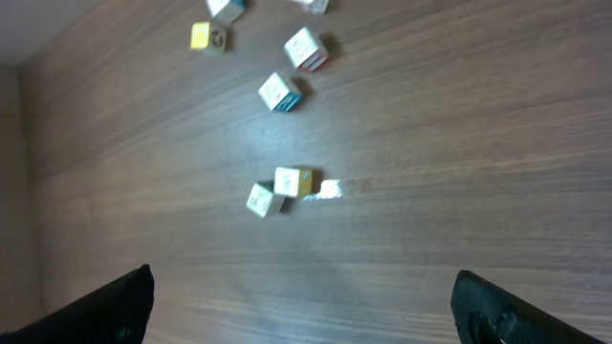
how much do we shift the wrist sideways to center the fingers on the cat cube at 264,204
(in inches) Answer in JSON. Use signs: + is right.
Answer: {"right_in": -1.8}
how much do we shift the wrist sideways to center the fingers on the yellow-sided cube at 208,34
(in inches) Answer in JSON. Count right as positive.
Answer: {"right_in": -4.7}
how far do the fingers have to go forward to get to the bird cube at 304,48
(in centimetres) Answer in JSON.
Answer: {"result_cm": 26.9}
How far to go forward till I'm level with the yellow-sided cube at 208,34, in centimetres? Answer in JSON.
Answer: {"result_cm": 34.6}
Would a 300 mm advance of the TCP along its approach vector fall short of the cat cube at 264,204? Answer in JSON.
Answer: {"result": false}
